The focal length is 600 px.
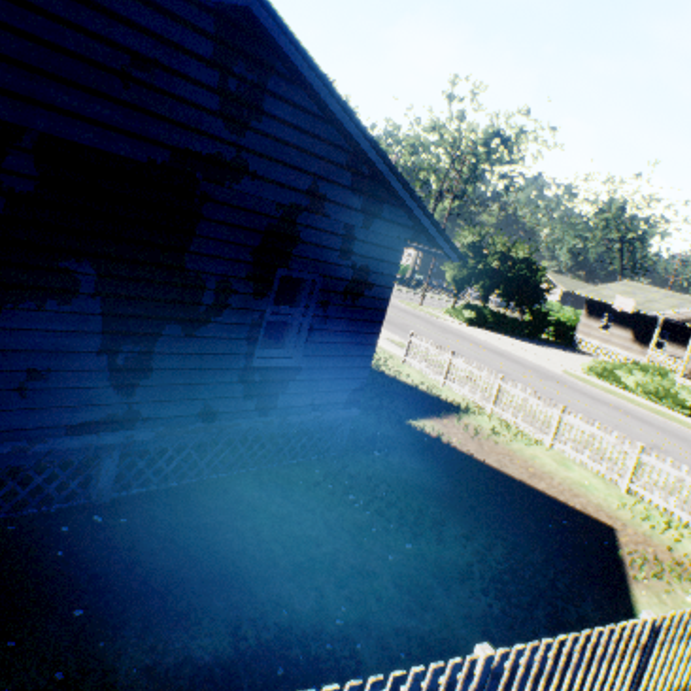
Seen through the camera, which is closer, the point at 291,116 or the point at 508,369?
the point at 291,116

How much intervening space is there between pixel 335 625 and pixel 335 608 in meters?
0.31

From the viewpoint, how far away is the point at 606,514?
42.5 ft

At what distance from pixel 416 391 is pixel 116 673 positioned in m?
14.3

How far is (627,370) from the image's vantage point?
3315 cm

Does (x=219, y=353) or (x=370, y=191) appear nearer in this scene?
(x=219, y=353)

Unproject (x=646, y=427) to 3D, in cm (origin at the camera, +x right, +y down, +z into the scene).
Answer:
(1223, 328, 2391)

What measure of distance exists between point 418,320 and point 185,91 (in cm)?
3163

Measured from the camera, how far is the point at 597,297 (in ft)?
158

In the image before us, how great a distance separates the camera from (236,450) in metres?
11.1

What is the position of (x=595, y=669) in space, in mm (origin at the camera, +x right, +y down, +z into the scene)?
(2538, 3249, 6116)

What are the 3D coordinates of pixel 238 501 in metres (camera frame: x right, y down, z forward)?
(-1.57, 2.31, 9.33)

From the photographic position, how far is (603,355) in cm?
4842

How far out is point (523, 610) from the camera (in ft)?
27.6

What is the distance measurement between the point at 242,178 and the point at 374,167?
2.28 m

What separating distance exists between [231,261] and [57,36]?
3.37 meters

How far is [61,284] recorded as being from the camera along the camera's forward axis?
6910mm

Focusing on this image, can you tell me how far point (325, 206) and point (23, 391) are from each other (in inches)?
194

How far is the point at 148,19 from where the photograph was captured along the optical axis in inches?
259

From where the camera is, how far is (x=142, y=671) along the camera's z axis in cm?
580

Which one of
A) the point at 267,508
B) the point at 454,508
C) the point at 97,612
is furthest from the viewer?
the point at 454,508

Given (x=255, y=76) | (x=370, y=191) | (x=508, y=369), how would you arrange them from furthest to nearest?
(x=508, y=369)
(x=370, y=191)
(x=255, y=76)

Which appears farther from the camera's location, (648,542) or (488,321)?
(488,321)
